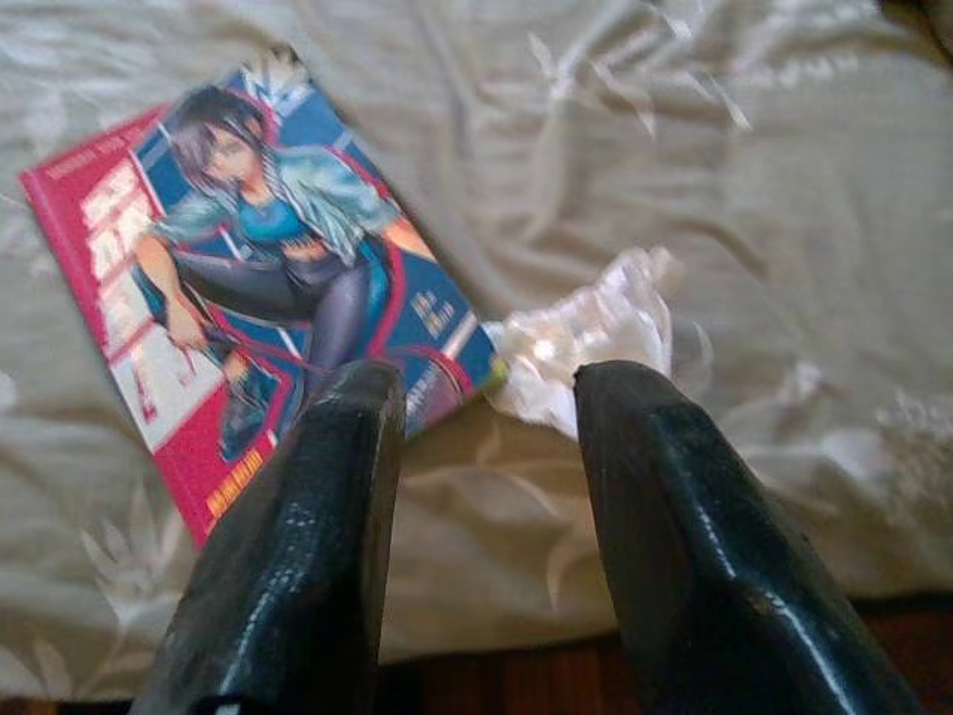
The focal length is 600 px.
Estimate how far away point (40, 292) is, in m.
0.26
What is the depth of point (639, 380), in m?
0.08
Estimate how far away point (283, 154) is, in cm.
27.7
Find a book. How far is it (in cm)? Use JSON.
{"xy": [236, 249], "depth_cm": 26.2}
